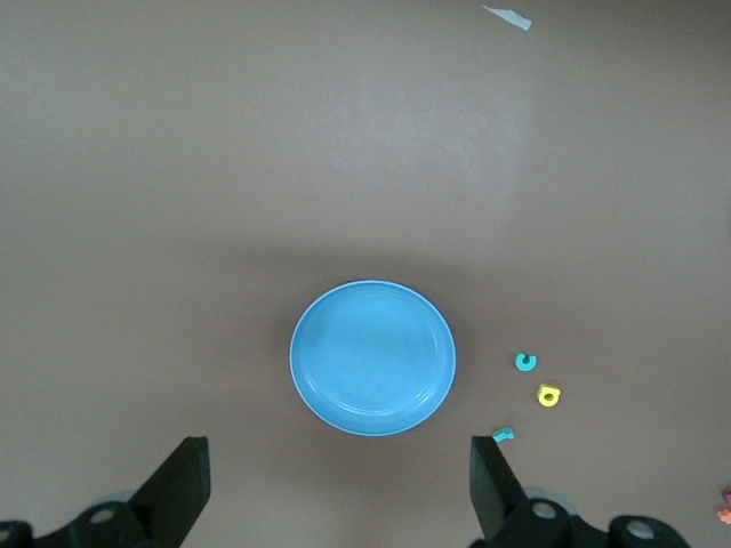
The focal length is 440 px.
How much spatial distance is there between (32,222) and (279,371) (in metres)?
0.352

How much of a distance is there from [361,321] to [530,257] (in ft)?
0.703

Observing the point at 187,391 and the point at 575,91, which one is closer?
the point at 575,91

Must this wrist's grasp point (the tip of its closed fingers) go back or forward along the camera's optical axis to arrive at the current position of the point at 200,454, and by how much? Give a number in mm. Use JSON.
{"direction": "back", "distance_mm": 22}

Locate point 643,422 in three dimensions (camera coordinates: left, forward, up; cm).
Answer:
(-34.9, 55.8, -18.3)

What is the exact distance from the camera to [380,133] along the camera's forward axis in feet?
1.631

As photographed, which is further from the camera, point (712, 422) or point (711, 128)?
point (712, 422)

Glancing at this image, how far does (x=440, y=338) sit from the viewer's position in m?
0.533

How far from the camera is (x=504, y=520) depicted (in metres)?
0.112

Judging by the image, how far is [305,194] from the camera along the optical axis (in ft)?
1.690

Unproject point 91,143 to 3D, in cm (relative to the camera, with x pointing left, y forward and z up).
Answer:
(32.4, 51.3, 15.9)

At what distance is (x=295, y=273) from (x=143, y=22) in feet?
1.060

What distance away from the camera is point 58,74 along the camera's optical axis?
1.635 feet

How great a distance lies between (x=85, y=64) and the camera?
0.495 metres

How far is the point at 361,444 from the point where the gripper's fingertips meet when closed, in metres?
0.444

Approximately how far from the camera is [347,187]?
51.2cm

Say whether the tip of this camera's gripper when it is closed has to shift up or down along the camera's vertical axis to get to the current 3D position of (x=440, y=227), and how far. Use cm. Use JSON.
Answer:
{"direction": "up", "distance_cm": 12.2}

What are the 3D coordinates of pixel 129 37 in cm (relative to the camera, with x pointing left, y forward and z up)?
(26.6, 48.7, 26.9)

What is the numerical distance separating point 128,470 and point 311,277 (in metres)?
0.379

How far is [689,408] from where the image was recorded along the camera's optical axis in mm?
551

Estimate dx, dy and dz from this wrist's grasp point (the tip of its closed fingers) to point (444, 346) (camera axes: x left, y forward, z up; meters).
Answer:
(-0.101, 0.365, -0.018)

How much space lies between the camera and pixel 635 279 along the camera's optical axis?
52.0 cm

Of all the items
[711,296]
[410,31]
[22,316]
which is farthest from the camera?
[22,316]

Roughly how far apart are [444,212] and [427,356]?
0.176 meters

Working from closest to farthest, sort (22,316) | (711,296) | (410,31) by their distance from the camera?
(410,31), (711,296), (22,316)

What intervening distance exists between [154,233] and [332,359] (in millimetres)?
265
